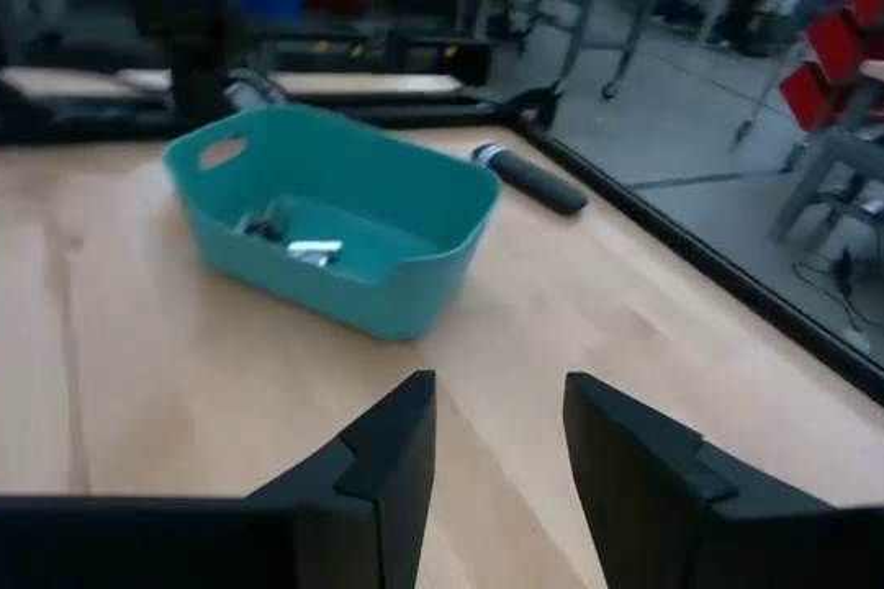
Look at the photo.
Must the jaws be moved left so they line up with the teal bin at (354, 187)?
Yes
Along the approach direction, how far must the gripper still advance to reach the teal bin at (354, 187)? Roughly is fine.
34 centimetres
